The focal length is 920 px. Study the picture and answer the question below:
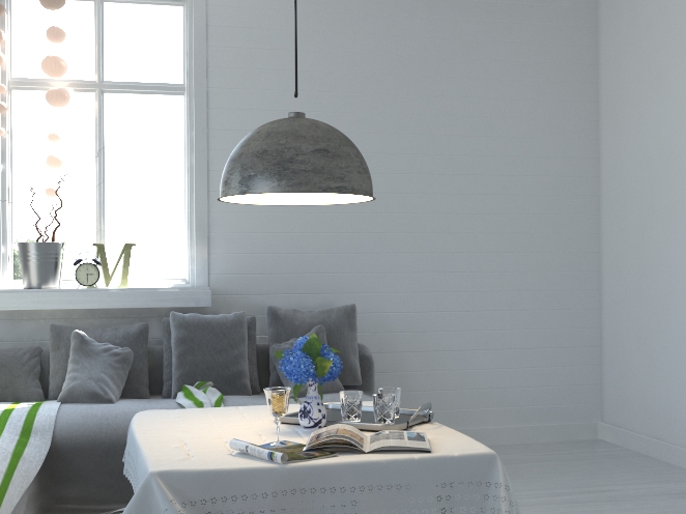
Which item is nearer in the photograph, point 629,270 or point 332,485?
point 332,485

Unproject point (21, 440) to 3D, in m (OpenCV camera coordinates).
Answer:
(-1.70, 0.97, 4.85)

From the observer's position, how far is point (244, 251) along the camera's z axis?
6.61 metres

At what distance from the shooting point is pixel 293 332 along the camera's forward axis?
618 cm

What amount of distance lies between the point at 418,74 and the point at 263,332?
2248 mm

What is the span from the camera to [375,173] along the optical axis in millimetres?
6835

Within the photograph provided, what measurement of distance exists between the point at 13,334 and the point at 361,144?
2789mm

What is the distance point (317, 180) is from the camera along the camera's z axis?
3.22 meters

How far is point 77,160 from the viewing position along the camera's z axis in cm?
644

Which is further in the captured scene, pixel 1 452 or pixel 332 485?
pixel 1 452

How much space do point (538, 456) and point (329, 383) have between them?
172cm

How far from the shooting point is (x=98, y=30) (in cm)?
647

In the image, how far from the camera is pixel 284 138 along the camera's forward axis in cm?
328

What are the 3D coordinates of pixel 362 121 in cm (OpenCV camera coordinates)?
(14, -100, 682)

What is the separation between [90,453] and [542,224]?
12.6 feet

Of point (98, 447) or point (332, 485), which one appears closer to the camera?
point (332, 485)

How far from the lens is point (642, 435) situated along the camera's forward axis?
6.54m

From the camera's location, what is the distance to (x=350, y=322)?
632 cm

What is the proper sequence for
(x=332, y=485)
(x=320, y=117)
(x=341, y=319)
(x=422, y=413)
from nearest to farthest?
(x=332, y=485), (x=422, y=413), (x=341, y=319), (x=320, y=117)

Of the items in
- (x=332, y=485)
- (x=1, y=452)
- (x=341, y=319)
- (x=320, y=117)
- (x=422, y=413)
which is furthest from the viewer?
(x=320, y=117)

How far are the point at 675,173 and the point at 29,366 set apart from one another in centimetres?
442

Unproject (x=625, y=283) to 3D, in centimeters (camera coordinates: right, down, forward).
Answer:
(210, 20, 682)

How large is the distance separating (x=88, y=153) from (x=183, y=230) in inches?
33.3
